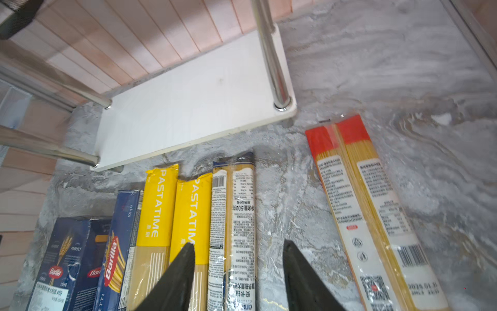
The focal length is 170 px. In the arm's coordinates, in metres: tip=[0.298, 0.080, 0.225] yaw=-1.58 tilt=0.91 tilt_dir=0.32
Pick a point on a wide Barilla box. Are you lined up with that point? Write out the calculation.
Wide Barilla box: at (66, 283)
Going straight down, the gripper lands at: (285, 233)
Error right in the image ~ -0.408 m
Error up in the image ~ -0.085 m
Image right, in the arm's axes = (cos(yaw), sin(yaw)) = (cos(-1.58), sin(-1.58)) = (-0.009, -1.000)
Image up, in the arm's axes = (-sin(yaw), cos(yaw)) = (1.000, -0.009)
Move = error right * image right + error up * image up = -0.408 * (-0.009, -1.000) + (-0.085) * (1.000, -0.009) = (-0.081, 0.409) m
Goal = tip + move = (0.298, 0.080) + (-0.081, 0.409) = (0.217, 0.489) m
Length of the move = sqrt((-0.081)**2 + 0.409**2) = 0.417 m
Lined up (within 0.02 m)? 0.417 >= 0.02, so no
